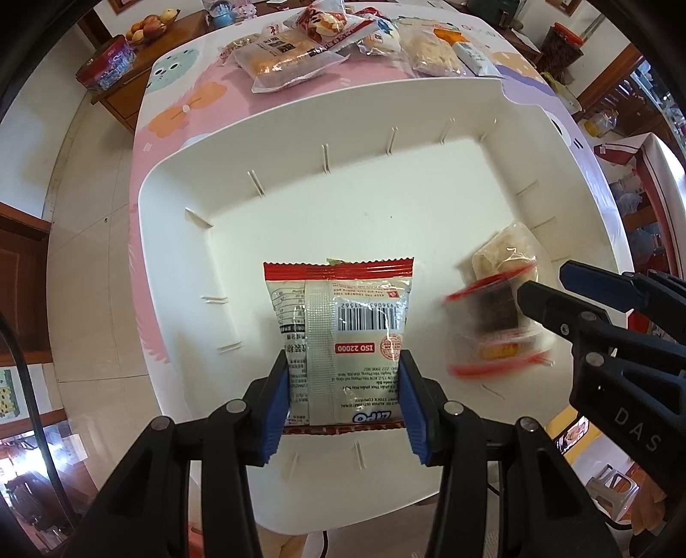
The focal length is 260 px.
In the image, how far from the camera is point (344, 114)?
152 mm

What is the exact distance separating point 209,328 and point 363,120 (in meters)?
0.18

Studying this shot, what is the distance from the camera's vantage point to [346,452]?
0.612 ft

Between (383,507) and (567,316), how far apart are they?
5.38 inches

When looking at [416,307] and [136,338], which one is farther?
[136,338]

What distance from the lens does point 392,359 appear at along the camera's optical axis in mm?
109

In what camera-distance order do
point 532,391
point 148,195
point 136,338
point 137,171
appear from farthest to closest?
point 136,338 > point 137,171 > point 532,391 > point 148,195

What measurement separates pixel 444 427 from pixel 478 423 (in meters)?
0.01

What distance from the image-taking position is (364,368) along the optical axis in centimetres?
10.7

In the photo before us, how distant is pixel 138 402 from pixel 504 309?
1279mm

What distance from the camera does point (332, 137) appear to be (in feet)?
0.57

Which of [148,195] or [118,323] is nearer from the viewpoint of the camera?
[148,195]

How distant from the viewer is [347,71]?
231 mm

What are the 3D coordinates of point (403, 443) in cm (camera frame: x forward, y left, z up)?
(17.5, -4.8, -11.7)

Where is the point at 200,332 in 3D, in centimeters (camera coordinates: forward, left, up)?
(15.2, 9.1, -2.6)

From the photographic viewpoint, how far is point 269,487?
0.442ft

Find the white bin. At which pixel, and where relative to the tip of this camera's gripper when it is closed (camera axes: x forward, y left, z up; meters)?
[299, 142], offset (0.036, 0.029, 0.141)

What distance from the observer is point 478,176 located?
0.22 meters
